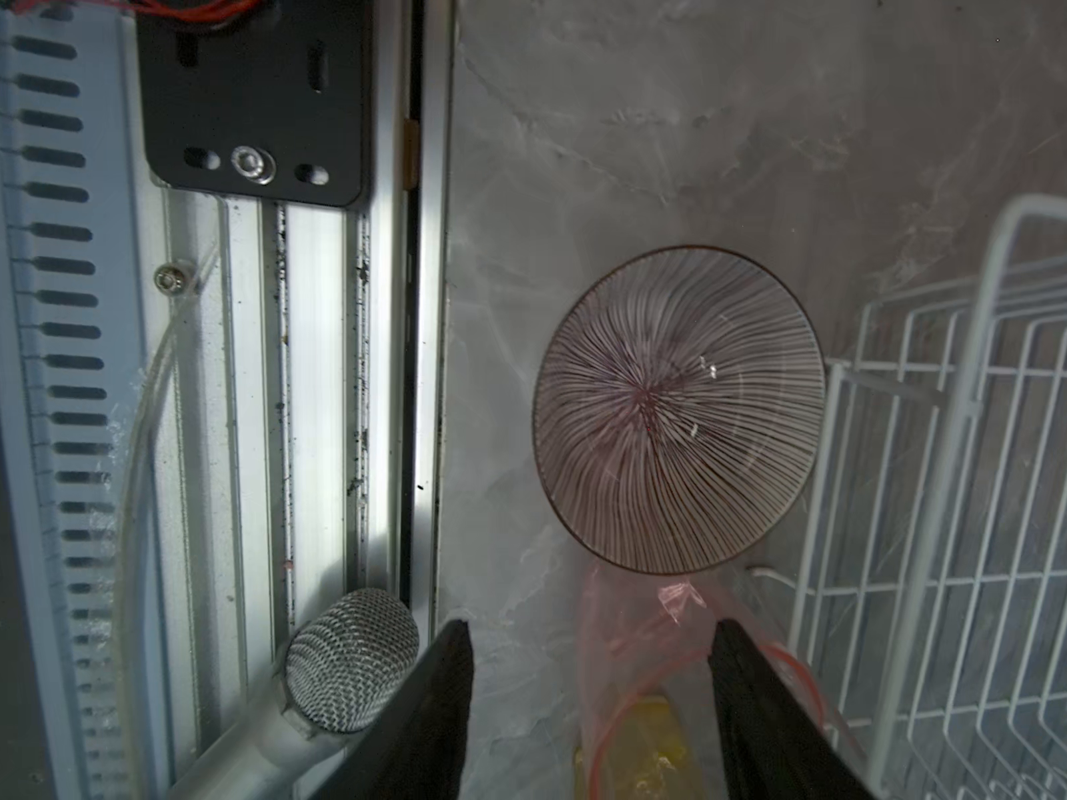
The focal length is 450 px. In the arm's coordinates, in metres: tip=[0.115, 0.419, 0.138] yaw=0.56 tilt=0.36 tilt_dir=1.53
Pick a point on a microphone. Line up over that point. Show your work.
Microphone: at (342, 668)
Where the gripper would land: (541, 456)
Gap right in the picture ≈ -0.079 m
Gap up in the picture ≈ -0.059 m
Picture right, in the arm's axes = (cos(yaw), sin(yaw)) = (cos(0.56), sin(0.56)) = (0.847, 0.531)
Picture up, in the arm's axes = (-sin(yaw), cos(yaw)) = (-0.531, 0.847)
Move = gap right × picture right + gap up × picture up = -0.079 × (0.847, 0.531) + (-0.059) × (-0.531, 0.847) = (-0.036, -0.092) m
Target = tip + move = (0.115, 0.419) + (-0.036, -0.092) = (0.079, 0.327) m
Length of the move = √((-0.036)² + (-0.092)²) = 0.099 m
Lined up before moving (within 0.02 m)? 0.099 ≥ 0.02, so no
